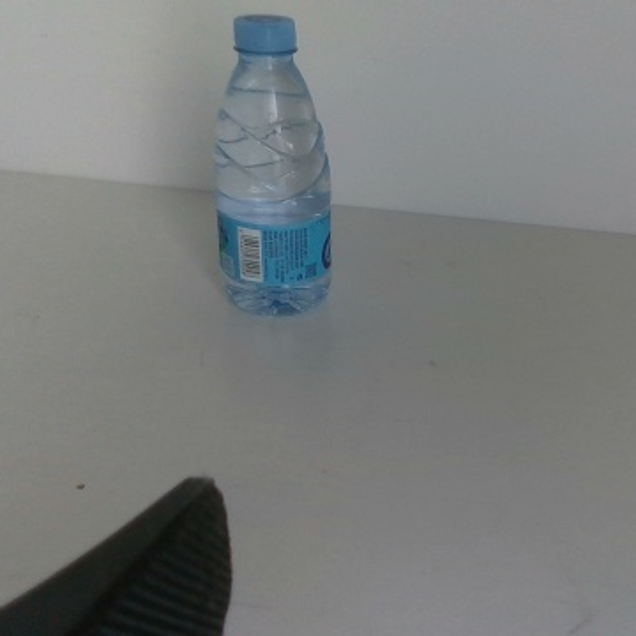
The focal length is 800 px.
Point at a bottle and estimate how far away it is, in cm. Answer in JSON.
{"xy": [274, 166], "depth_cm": 45.0}
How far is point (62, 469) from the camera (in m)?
0.36
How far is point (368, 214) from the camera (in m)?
0.66
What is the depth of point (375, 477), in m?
0.37
